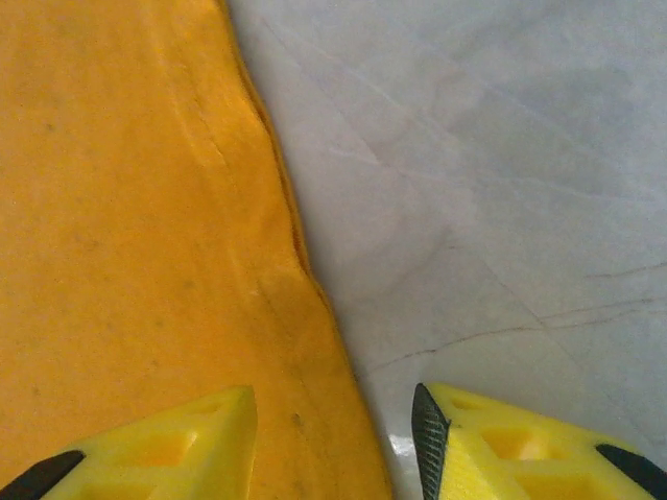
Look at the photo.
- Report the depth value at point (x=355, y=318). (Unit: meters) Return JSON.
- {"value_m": 0.095}
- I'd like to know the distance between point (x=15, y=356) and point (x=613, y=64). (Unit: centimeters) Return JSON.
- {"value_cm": 19.1}
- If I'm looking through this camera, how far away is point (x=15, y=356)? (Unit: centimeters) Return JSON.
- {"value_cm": 14.5}
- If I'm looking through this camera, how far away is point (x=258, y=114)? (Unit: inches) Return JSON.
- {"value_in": 3.6}
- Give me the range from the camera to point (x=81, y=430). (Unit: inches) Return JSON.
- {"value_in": 5.4}
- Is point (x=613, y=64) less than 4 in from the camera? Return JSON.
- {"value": true}
